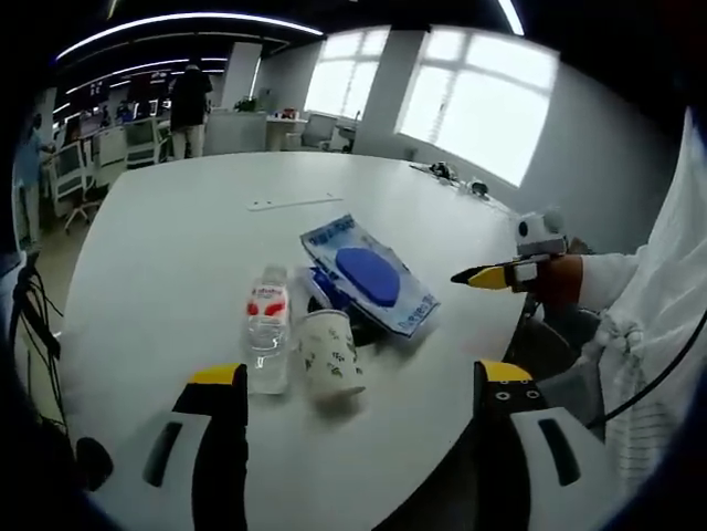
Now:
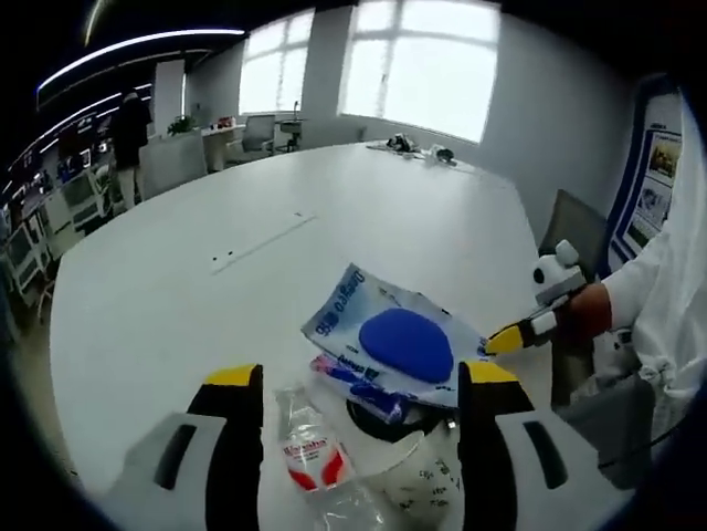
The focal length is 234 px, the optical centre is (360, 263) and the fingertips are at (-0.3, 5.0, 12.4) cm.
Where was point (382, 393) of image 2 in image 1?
[334, 288]
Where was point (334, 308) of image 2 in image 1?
[326, 232]
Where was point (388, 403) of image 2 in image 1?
[336, 301]
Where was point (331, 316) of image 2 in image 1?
[323, 237]
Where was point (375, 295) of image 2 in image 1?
[358, 239]
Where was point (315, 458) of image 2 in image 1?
[267, 298]
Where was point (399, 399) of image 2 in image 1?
[346, 302]
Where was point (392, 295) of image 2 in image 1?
[370, 244]
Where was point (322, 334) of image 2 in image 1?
[312, 244]
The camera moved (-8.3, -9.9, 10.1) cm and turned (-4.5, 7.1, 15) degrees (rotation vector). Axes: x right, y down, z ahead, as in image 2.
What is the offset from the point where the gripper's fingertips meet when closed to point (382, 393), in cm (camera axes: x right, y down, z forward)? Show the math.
In image 1: (334, 288)
Lens distortion: too large to triangulate
Estimated depth ≈ 19.9 cm
Right of the camera ≈ 2.2 cm
Down from the camera ≈ 12.4 cm
Offset = (right, down, depth) - fingertips = (2.2, 12.4, 19.9) - (-0.3, 5.0, 12.4) = (2.5, 7.4, 7.5) cm
Between the fingers? no
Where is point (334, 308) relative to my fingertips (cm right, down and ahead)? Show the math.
In image 1: (326, 232)
Lens distortion: small
Corrected for the turn = (326, 232) rotated by (4.5, -7.1, -15) degrees = (286, 226)
Shift in y = 226 - 308 = -82 px
Pixels from centre = 226 - 263 = -37 px
Depth = (focal length · move down - pixels from centre · move ahead) / shift = (234 · (-9.9) - (-37) · 10.1) / (-82) = (-2316.6 - (-373.7)) / (-82) = -1942.9 / (-82) = 23.7 cm
Right of the camera = (x - centre x) · depth / focal length = (334 - 360) · 23.7 / 234 = -2.6 cm
Down from the camera = (y - centre y) · depth / focal length = (308 - 263) · 23.7 / 234 = 4.6 cm
Offset = (right, down, depth) - fingertips = (-2.6, 4.6, 23.7) - (-0.3, 5.0, 12.4) = (-2.3, -0.4, 11.3) cm
Between the fingers? no
